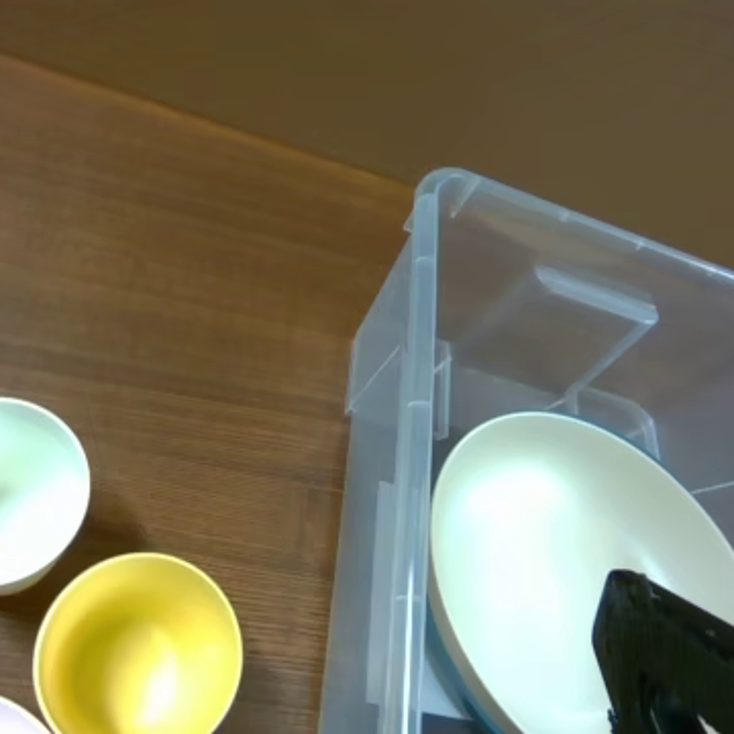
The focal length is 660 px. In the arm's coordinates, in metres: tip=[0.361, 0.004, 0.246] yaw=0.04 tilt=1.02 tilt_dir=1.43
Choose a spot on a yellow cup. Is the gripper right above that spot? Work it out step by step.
Yellow cup: at (139, 639)
Where the gripper would land: (125, 708)
Gap right in the image ≈ 0.003 m
Gap up in the image ≈ 0.029 m
Image right, in the arm's axes = (cos(yaw), sin(yaw)) = (cos(0.04), sin(0.04)) = (0.999, 0.040)
Image up, in the arm's axes = (-sin(yaw), cos(yaw)) = (-0.040, 0.999)
Move = gap right · image right + gap up · image up = 0.003 · (0.999, 0.040) + 0.029 · (-0.040, 0.999) = (0.002, 0.029) m
Target = tip + move = (0.361, 0.004) + (0.002, 0.029) = (0.363, 0.033) m
Distance to move = √(0.002² + 0.029²) = 0.029 m
Lined up (within 0.02 m)? 0.029 ≥ 0.02, so no
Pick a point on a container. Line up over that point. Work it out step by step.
Container: at (541, 312)
Where the gripper would land: (125, 708)
Gap right in the image ≈ 0.223 m
Gap up in the image ≈ 0.222 m
Image right, in the arm's axes = (cos(yaw), sin(yaw)) = (cos(0.04), sin(0.04)) = (0.999, 0.040)
Image up, in the arm's axes = (-sin(yaw), cos(yaw)) = (-0.040, 0.999)
Move = gap right · image right + gap up · image up = 0.223 · (0.999, 0.040) + 0.222 · (-0.040, 0.999) = (0.214, 0.231) m
Target = tip + move = (0.361, 0.004) + (0.214, 0.231) = (0.575, 0.235) m
Distance to move = √(0.214² + 0.231²) = 0.315 m
Already lined up (within 0.02 m)? 0.315 ≥ 0.02, so no
